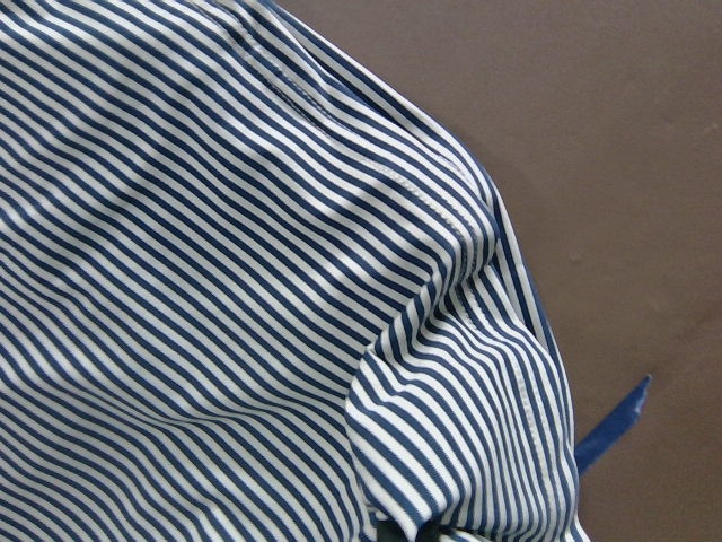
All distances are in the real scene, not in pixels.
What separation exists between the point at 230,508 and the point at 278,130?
0.160m

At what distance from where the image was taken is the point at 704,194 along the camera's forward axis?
21.1 centimetres

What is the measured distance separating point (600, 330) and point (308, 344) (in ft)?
0.397

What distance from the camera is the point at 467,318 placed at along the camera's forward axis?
202 mm

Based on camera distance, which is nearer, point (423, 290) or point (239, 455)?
point (423, 290)

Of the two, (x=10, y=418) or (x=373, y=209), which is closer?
(x=373, y=209)

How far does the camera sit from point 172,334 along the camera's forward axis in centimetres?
22.5

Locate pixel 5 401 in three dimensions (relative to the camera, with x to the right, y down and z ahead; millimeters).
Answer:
(-158, 58, 230)

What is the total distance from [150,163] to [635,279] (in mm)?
208

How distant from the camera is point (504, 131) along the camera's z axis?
0.215m

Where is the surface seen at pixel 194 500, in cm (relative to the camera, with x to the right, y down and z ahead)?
(-7.2, 10.0, 22.4)

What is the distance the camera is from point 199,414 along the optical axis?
225 mm

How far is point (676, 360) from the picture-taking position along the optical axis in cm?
21.4

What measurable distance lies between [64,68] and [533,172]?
0.658ft

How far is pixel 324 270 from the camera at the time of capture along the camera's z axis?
0.216 meters

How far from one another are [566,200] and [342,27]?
117 mm

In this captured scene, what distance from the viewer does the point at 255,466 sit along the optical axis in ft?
0.728

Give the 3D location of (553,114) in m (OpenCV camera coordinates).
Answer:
(0.078, -0.063, 0.214)

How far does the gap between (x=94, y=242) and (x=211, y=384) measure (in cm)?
8.0

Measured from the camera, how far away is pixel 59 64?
21.9 cm
